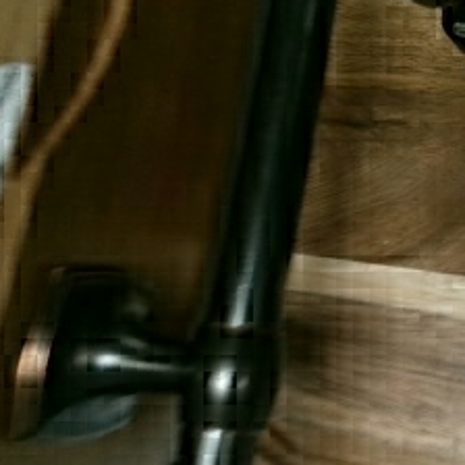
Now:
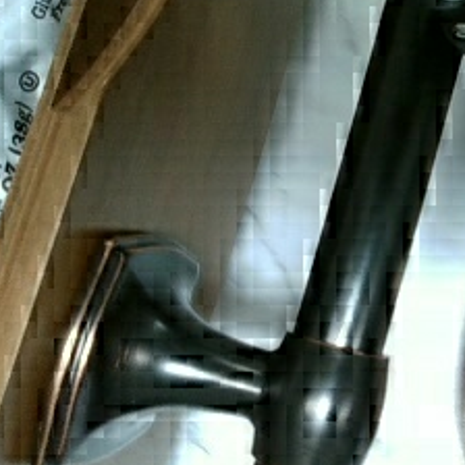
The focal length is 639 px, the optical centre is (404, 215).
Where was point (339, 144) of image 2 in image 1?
hidden
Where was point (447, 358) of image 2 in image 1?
hidden
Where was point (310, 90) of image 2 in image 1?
hidden
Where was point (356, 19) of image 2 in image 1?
hidden
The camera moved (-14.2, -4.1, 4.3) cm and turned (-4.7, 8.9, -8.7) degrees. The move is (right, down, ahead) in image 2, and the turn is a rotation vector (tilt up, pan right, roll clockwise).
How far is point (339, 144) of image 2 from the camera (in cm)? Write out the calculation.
Match in image 1: hidden, so can't triangulate
Depth by eye ≈ 22.4 cm
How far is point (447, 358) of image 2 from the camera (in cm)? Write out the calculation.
Match in image 1: hidden, so can't triangulate
Depth by eye ≈ 21.1 cm
